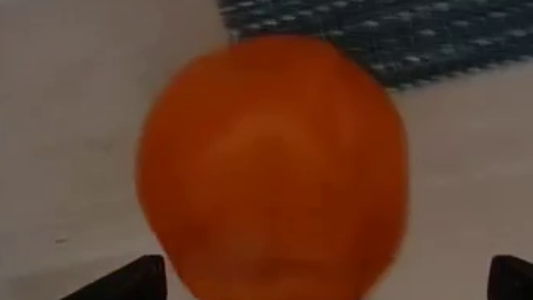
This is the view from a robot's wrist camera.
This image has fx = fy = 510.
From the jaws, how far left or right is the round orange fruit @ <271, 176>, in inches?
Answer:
left: 0.5 in
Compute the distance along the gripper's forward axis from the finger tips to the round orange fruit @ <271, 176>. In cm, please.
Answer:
about 0.6 cm
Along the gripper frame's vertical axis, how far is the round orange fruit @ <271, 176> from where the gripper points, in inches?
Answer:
up: 0.9 in
